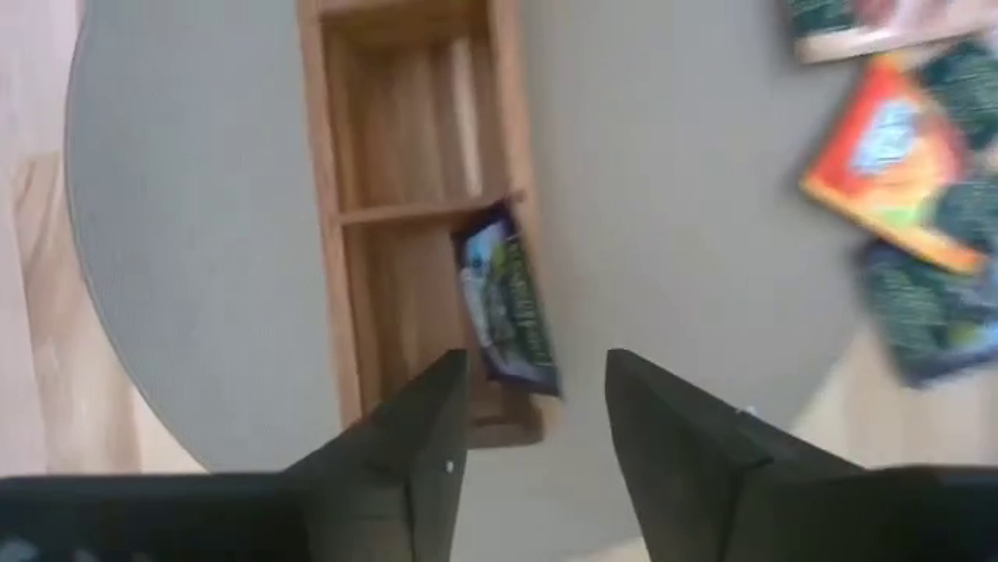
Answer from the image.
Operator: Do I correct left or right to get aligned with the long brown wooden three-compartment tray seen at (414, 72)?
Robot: left
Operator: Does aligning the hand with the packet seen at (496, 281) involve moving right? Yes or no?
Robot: no
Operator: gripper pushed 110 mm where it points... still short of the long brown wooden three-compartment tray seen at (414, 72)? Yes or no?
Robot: yes
